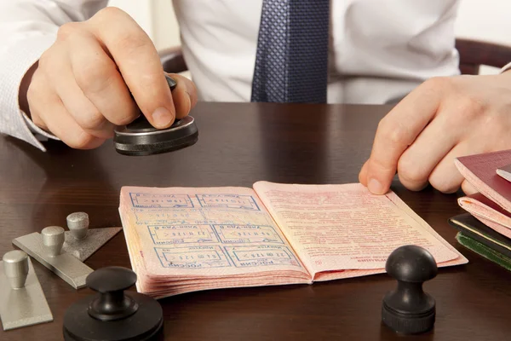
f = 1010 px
Q1. Along the viewing direction, how far away is the passport page near <349, 228>, in metres?
A1. 0.552 m

Q2. Tell me the actual length of the passport page near <349, 228>. (in metres)
A2. 0.122 m

Q3. Quick question, how long is the open passport near <265, 235>, in metres?
A3. 0.174 m

Q4. What's the distance from my viewpoint to the open passport near <265, 235>, in metres?
A4. 0.536 m

